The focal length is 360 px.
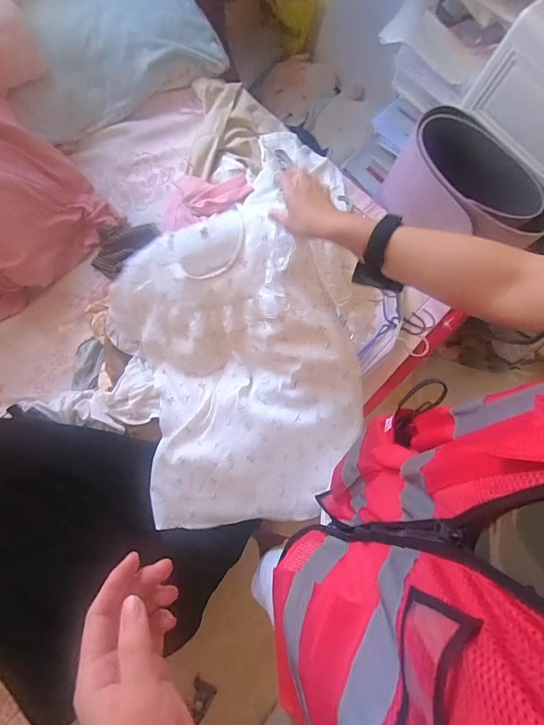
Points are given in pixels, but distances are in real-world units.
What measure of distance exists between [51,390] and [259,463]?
0.558 metres

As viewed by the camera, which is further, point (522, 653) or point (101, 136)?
point (101, 136)

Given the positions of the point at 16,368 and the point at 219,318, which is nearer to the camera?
the point at 219,318

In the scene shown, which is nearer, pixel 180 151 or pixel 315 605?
pixel 315 605

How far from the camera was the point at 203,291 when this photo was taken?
0.728 m

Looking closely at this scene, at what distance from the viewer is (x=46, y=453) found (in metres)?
0.733

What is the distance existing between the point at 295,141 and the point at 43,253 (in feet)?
2.442

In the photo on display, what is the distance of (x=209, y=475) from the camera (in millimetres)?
776

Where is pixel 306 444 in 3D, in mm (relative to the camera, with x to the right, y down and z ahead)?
(68, 174, 765)

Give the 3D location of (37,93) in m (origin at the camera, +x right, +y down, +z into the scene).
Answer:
(-0.606, -0.693, 0.891)

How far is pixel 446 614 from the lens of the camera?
0.722 ft

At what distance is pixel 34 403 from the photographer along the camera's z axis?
815 mm

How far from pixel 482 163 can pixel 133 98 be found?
2.953 feet

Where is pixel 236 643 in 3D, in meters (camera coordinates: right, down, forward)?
(-0.133, 1.025, 1.296)

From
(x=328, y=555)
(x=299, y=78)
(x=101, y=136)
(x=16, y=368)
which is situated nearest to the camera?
(x=328, y=555)

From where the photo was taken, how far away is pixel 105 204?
35.84 inches

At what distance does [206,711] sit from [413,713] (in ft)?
4.191

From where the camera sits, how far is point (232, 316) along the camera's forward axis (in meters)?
0.739

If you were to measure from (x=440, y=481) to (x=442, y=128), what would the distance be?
0.836 metres

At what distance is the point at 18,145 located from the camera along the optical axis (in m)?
0.797

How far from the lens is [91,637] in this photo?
224 millimetres

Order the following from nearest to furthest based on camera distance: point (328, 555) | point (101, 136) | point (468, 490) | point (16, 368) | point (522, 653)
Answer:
point (522, 653) < point (468, 490) < point (328, 555) < point (16, 368) < point (101, 136)

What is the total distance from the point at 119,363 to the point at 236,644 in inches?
44.87
